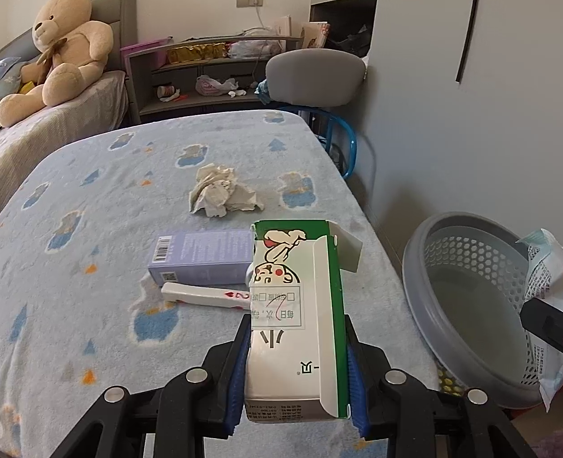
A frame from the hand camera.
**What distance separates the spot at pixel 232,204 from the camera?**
Approximately 33.5 cm

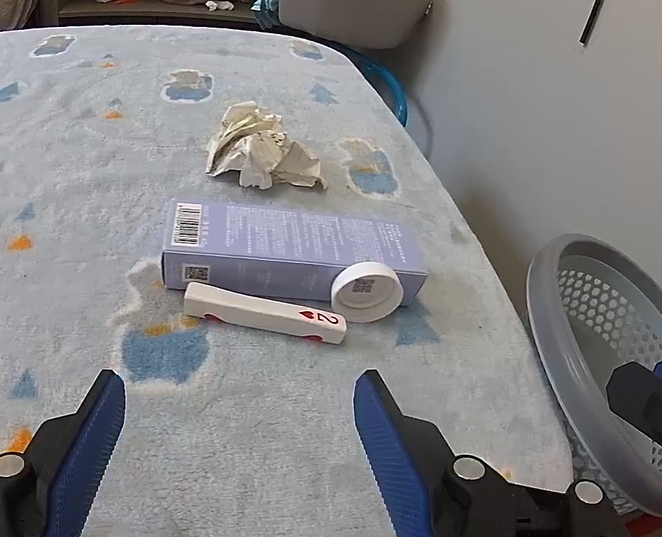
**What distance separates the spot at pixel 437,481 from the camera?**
Approximately 7.8 cm

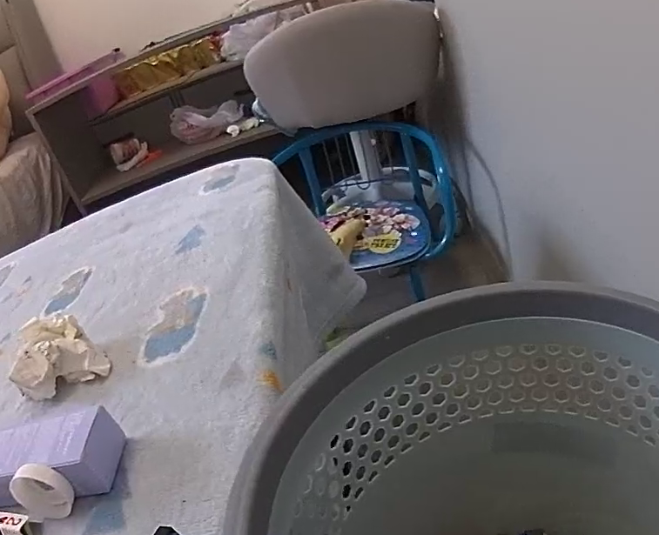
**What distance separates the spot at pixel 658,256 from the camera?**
Approximately 39.1 cm

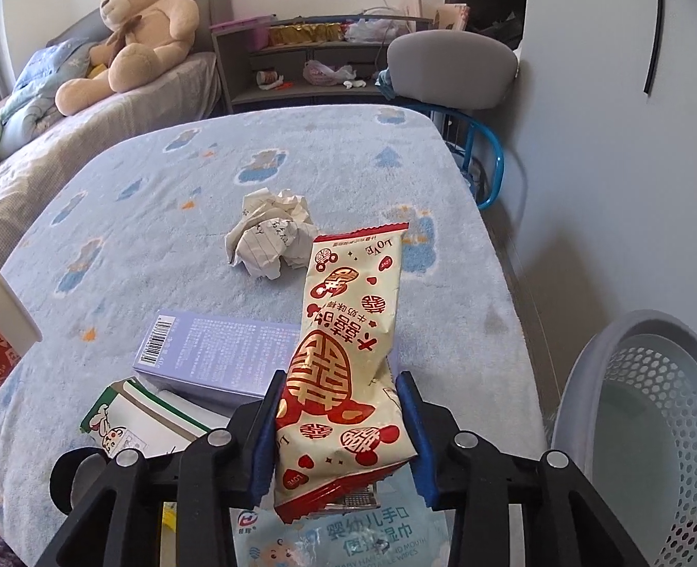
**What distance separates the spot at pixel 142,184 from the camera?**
Approximately 35.5 cm

